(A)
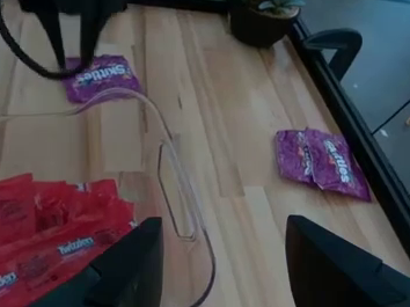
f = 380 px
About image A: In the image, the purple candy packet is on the right.
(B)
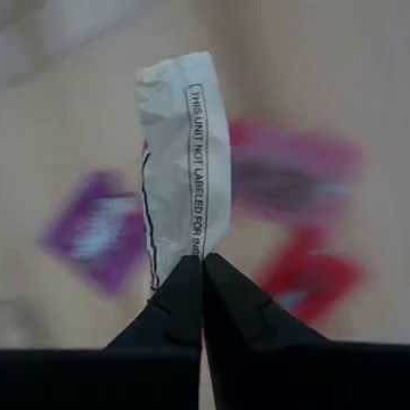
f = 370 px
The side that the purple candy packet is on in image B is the left.
